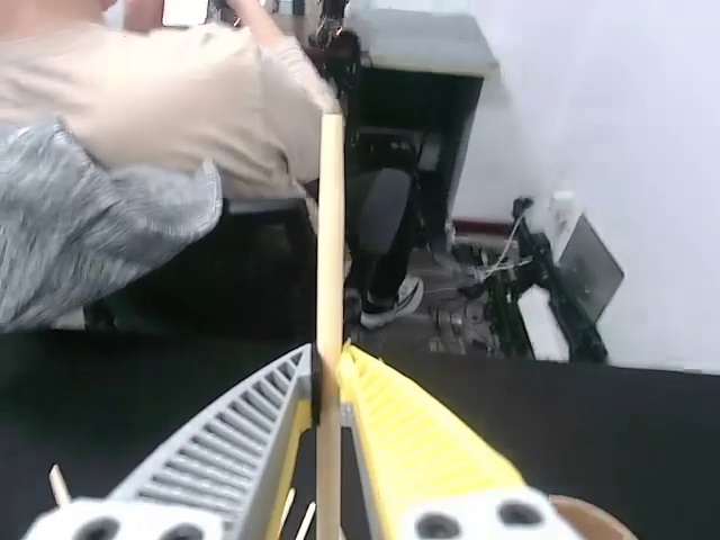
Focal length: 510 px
[request] I'd like the distance from the camera to the surface at (x=268, y=147). (in metres)
[reply] Around 0.553 m.
[request] Which is the more faraway one, the surface at (x=64, y=415) or the surface at (x=532, y=50)?
[reply] Farther: the surface at (x=532, y=50)
[request] Which one is more in the foreground, the surface at (x=134, y=93) or the surface at (x=673, y=79)?
[reply] The surface at (x=134, y=93) is in front.
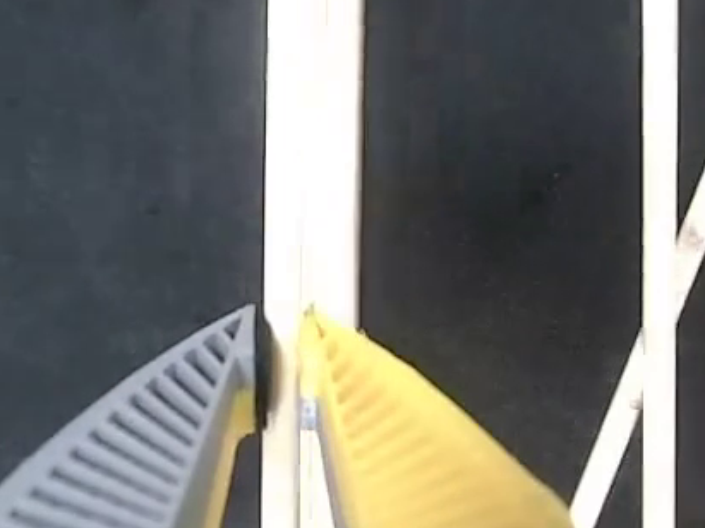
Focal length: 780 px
[request] I'd like the distance from the camera to the surface at (x=436, y=91). (in metres)
[reply] Around 0.147 m.
[request] Which is the more faraway one, the surface at (x=81, y=48) or the surface at (x=362, y=504)?
[reply] Farther: the surface at (x=81, y=48)
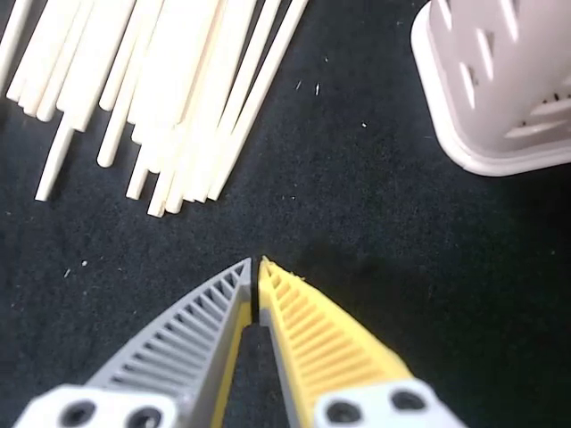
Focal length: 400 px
[request] I'd like the distance from the camera to the surface at (x=300, y=88). (in metres)
[reply] Around 0.158 m.
